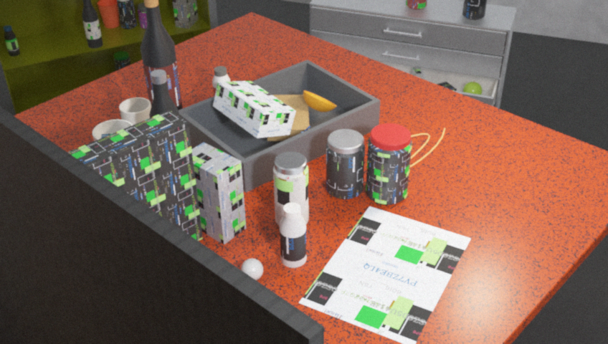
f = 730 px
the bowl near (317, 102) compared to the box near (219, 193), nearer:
The box.
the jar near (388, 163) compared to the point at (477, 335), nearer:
The point at (477, 335).
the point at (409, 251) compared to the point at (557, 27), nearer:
The point at (409, 251).
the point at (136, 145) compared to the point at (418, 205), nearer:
The point at (136, 145).
